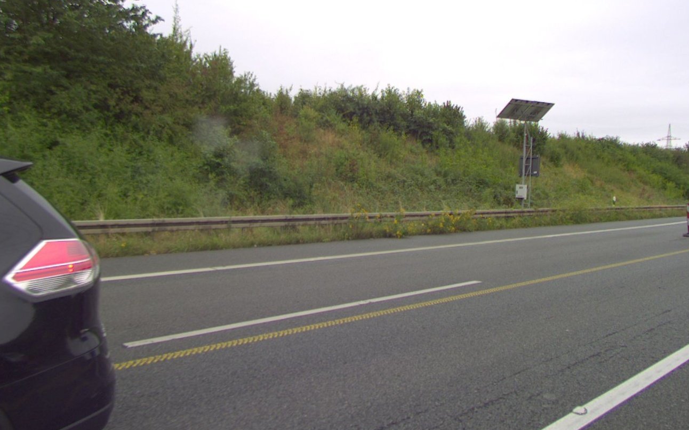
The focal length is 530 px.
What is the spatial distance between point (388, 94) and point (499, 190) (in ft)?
29.1

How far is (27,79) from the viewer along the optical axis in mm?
16942

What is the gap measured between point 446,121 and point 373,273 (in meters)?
27.6

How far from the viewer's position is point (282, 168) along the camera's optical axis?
69.1 ft

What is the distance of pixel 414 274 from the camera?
941cm

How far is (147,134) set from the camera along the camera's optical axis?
734 inches

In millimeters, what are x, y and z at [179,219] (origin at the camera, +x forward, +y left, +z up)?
(13074, 4119, -99)

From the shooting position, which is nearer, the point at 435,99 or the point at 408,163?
the point at 408,163

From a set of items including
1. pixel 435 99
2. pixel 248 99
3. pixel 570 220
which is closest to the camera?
pixel 248 99

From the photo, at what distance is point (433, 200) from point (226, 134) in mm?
9998

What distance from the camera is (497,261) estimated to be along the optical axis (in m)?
11.3

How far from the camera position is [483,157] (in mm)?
34764

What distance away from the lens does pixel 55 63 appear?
17.9 metres

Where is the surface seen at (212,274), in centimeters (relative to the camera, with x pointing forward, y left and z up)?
(930, 234, -100)

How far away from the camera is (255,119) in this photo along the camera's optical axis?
22.7m

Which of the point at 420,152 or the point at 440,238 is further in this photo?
the point at 420,152

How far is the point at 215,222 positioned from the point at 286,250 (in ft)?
7.77

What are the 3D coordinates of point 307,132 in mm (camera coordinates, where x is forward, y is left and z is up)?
(26232, 1852, 3964)

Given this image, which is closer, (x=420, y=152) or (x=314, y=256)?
(x=314, y=256)

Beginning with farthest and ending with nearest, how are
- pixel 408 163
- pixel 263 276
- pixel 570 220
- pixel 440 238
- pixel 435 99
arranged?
1. pixel 435 99
2. pixel 408 163
3. pixel 570 220
4. pixel 440 238
5. pixel 263 276

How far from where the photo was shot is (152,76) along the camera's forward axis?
2010cm

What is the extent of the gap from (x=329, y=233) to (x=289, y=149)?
908cm

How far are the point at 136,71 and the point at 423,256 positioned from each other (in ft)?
42.4
